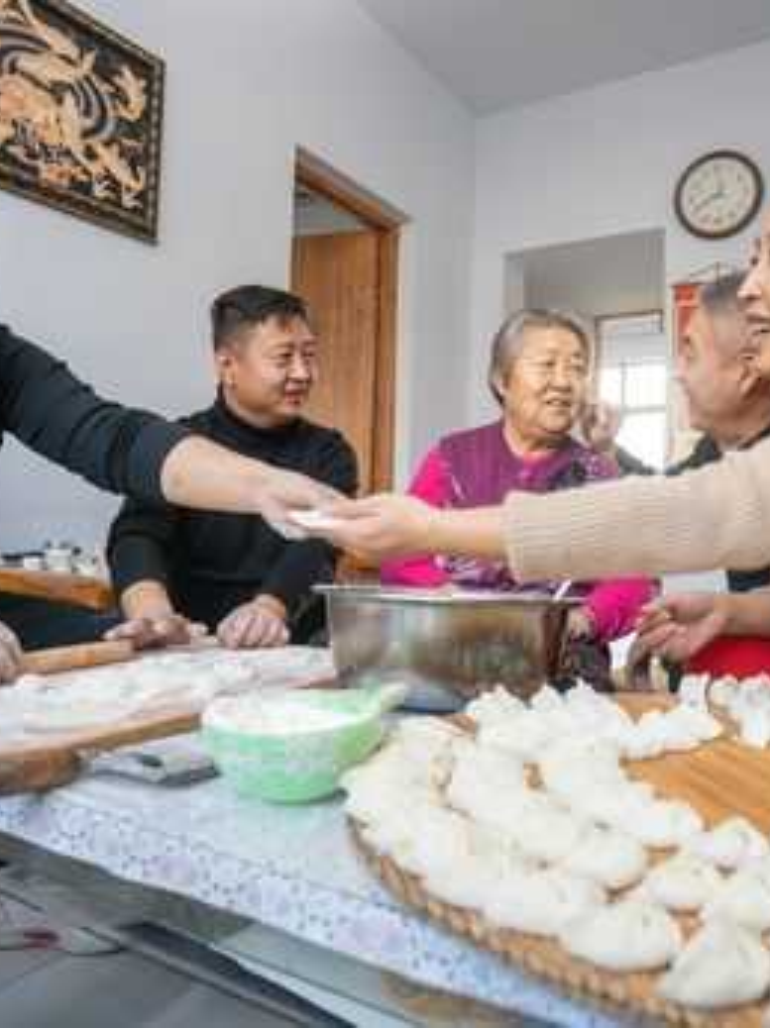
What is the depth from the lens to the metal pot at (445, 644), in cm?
75.6
